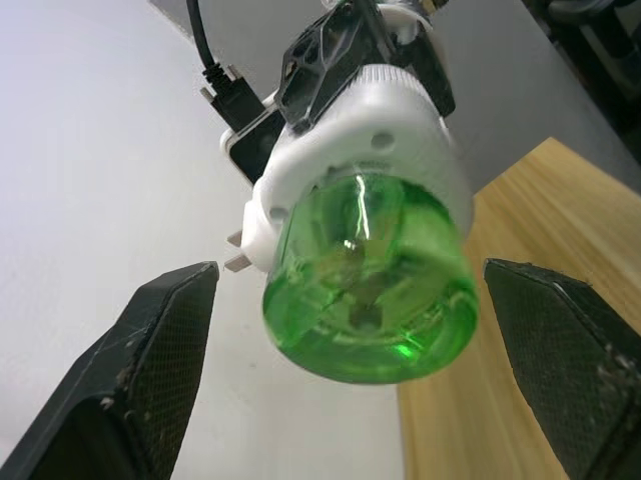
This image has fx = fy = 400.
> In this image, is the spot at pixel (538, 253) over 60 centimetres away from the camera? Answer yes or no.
no
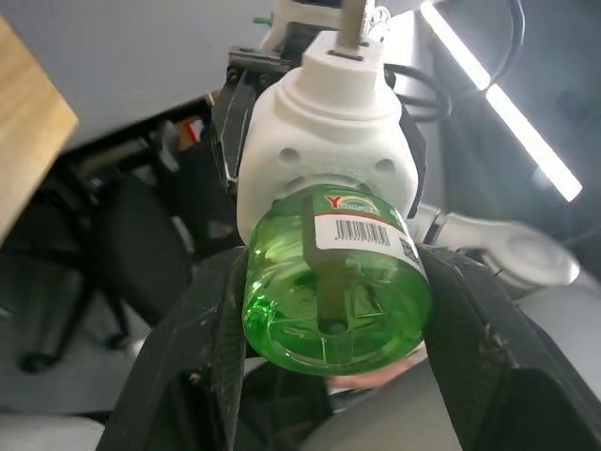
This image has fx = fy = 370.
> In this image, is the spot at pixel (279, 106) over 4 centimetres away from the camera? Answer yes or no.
yes
